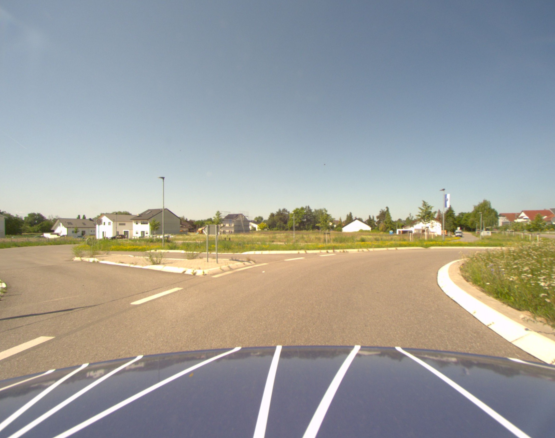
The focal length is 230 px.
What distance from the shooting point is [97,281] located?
26.2ft

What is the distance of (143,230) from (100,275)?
215 ft

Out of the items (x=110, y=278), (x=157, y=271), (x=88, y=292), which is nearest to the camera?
(x=88, y=292)

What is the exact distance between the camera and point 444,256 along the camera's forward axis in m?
15.2

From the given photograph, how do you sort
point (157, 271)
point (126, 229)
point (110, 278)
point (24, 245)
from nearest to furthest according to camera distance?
1. point (110, 278)
2. point (157, 271)
3. point (24, 245)
4. point (126, 229)

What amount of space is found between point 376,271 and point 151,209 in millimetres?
76063

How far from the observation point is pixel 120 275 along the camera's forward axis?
29.9 ft

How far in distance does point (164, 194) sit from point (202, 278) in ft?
52.9

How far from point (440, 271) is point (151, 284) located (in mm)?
10796

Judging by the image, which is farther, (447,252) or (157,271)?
(447,252)

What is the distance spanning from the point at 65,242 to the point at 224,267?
134 feet

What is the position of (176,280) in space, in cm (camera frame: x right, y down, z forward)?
(-353, 215, 804)

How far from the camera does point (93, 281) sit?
8.06 metres

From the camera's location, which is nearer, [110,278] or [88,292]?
[88,292]

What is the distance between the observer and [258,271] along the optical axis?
31.2 ft

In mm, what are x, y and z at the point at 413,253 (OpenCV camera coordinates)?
(9907, 2565, 16633)

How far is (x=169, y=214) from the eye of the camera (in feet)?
230

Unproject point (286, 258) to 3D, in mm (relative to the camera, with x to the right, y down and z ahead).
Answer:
(547, 2385, 13779)

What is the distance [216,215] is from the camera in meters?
31.8

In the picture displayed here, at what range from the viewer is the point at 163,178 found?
21.4m

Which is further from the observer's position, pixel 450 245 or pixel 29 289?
pixel 450 245

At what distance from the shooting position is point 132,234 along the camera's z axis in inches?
2756

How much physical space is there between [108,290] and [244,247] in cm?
1193
